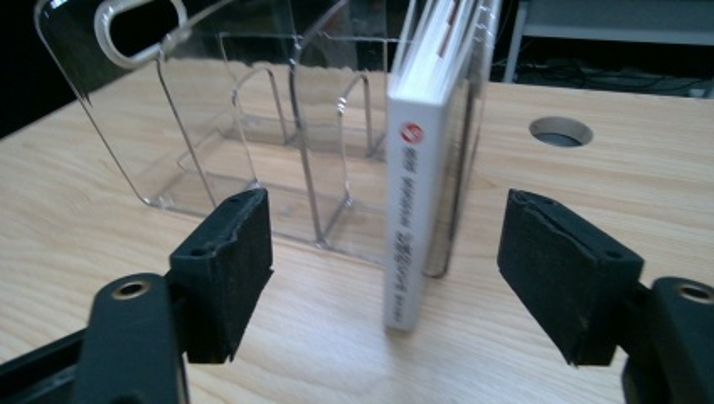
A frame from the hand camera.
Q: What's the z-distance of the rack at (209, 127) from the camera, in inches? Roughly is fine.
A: 9 in
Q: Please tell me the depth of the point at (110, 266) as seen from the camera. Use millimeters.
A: 246 mm
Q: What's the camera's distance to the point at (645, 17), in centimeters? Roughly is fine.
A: 135 cm
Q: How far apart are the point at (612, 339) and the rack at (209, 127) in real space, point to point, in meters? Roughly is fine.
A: 0.23 m
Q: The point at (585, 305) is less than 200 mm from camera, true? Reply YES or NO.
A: YES
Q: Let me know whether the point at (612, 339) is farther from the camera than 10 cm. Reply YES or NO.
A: NO
